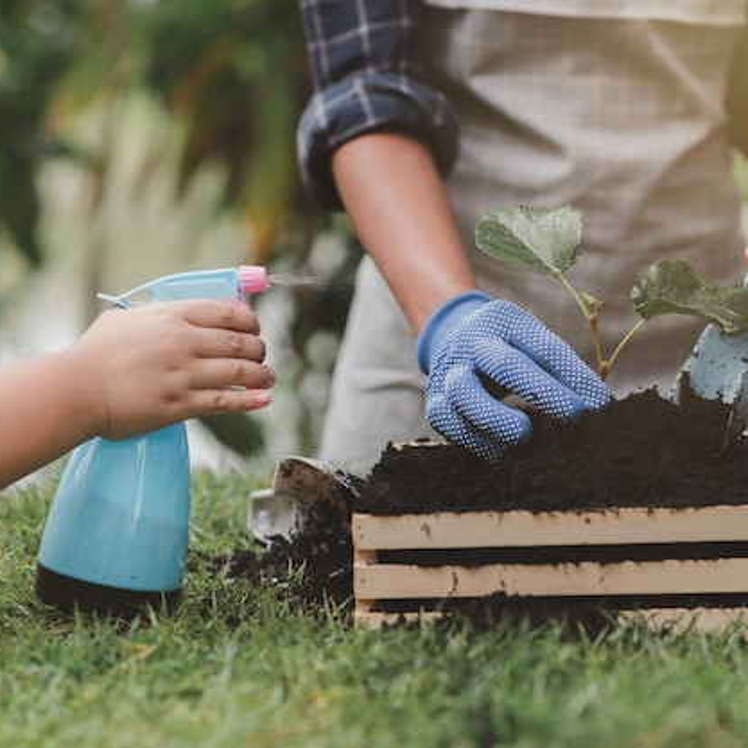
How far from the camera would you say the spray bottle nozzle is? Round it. From the lens, the spray bottle nozzle is about 1.3 m away.
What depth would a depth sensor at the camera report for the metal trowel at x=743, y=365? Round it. The metal trowel at x=743, y=365 lies at roughly 1.3 m from the camera.
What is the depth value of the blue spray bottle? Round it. The distance between the lens and the blue spray bottle is 1.3 m.
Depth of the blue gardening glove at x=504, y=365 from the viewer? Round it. The blue gardening glove at x=504, y=365 appears at a camera distance of 1.3 m.
